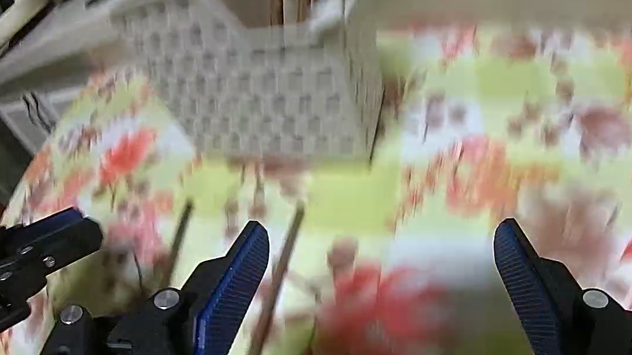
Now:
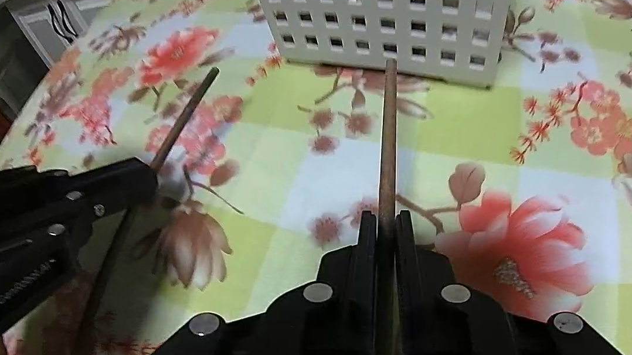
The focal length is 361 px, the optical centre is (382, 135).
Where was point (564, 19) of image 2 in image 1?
[456, 73]
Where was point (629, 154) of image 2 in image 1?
[511, 207]
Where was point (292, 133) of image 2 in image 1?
[209, 224]
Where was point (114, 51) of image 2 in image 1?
[78, 151]
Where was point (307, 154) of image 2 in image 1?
[220, 241]
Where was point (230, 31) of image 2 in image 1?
[166, 130]
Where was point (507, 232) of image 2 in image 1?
[376, 298]
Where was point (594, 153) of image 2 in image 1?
[471, 212]
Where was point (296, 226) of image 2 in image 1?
hidden
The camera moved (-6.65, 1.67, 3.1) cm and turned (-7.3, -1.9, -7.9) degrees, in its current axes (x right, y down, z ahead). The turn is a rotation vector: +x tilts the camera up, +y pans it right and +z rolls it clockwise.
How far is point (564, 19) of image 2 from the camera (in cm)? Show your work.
Match in image 1: (456, 73)
Lens distortion: too large to triangulate
Estimated depth ≈ 25.4 cm
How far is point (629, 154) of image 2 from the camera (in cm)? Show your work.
Match in image 1: (511, 207)
Lens distortion: too large to triangulate
Estimated depth ≈ 17.7 cm
